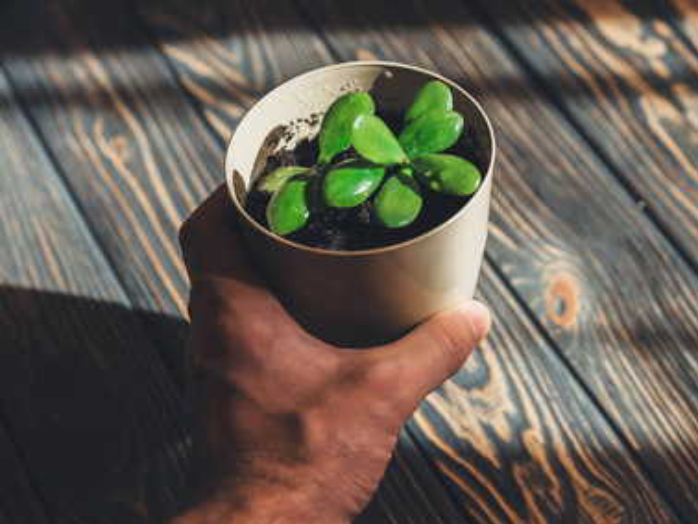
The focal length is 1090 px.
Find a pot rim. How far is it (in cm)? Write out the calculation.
Location: (390, 246)
Endpoints: (228, 192), (493, 133)
Apparent size = √((493 − 228)² + (192 − 133)²) = 271 px
Real size ≈ 10.3 cm
Depth = focal length × real size / apparent size = 1090 × 10.3 / 271 = 41.4 cm
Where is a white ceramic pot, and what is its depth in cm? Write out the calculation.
Location: (373, 272)
Endpoints: (303, 76), (403, 331)
Apparent size = √((403 − 303)² + (331 − 76)²) = 274 px
Real size ≈ 10.6 cm
Depth = focal length × real size / apparent size = 1090 × 10.6 / 274 = 42.2 cm
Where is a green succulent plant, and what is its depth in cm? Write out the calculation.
Location: (375, 163)
Endpoints: (268, 203), (462, 130)
Apparent size = √((462 − 268)² + (203 − 130)²) = 207 px
Real size ≈ 7.7 cm
Depth = focal length × real size / apparent size = 1090 × 7.7 / 207 = 40.5 cm
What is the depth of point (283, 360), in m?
0.434
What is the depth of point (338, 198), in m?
0.399
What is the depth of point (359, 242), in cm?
41.8
